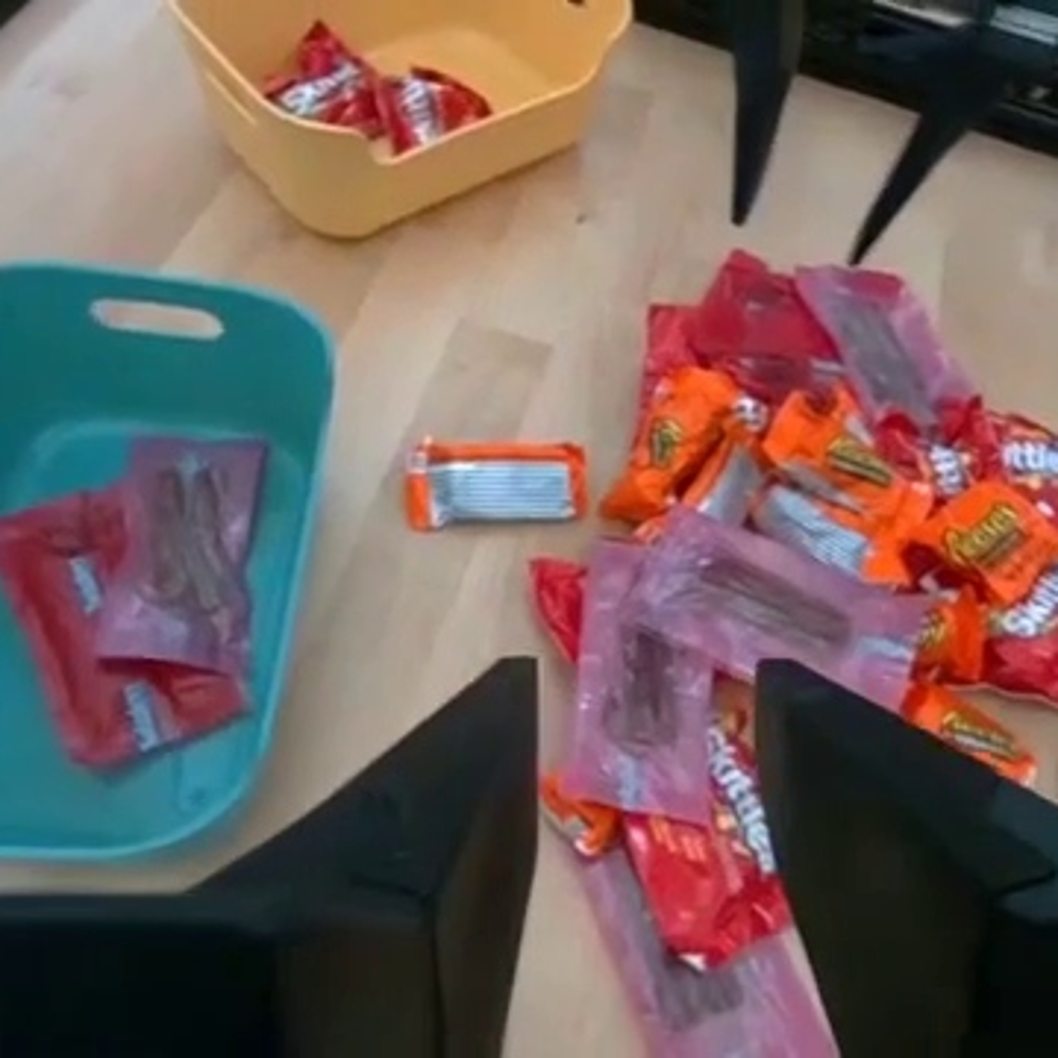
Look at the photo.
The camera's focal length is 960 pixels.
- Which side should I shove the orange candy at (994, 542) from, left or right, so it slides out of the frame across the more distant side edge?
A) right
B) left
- A
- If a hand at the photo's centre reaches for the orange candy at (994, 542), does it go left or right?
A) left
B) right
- B
